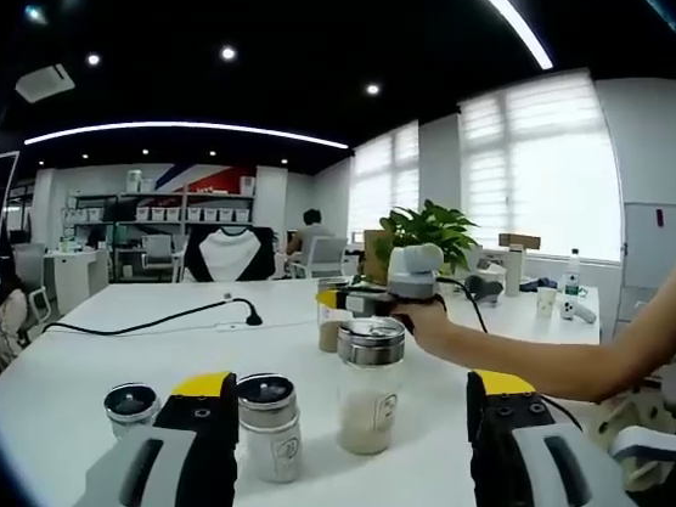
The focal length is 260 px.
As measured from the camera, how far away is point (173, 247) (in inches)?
159.94

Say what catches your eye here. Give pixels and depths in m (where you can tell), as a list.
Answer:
- white desk [67, 375]
- metal lid [270, 421]: 0.135 m
- low metal-capped jar [130, 406]

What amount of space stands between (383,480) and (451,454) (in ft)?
0.238

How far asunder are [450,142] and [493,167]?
0.646m

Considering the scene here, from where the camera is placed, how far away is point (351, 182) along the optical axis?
4450 mm

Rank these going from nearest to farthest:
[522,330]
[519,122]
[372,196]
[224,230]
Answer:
[522,330] → [224,230] → [519,122] → [372,196]

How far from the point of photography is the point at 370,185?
399.5cm

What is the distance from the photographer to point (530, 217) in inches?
71.30

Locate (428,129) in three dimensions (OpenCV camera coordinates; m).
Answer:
(1.131, -1.601, 2.850)

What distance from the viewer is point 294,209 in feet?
18.049

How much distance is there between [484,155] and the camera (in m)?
2.213

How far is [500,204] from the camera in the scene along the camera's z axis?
6.872 ft

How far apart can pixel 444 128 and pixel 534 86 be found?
126.6cm

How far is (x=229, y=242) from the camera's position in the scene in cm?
119.5

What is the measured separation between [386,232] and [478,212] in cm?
178.5

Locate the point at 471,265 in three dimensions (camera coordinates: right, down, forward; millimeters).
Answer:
(790, 68, 1374)

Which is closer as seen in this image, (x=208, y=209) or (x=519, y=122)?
(x=519, y=122)

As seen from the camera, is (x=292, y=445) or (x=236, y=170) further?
(x=236, y=170)
